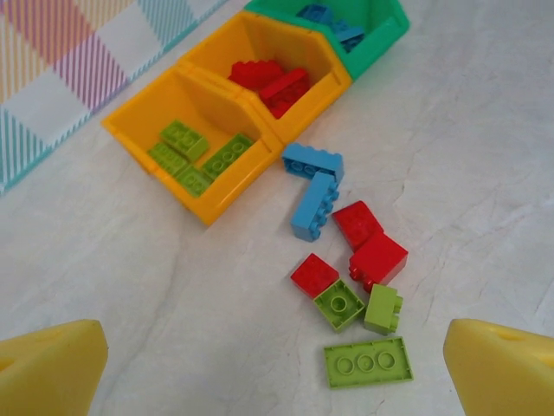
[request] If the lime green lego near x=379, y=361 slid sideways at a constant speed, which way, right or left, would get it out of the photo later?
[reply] Left.
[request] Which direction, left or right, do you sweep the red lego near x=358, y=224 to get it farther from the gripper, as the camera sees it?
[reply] Right.
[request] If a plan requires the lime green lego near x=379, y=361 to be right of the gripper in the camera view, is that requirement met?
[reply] Yes.
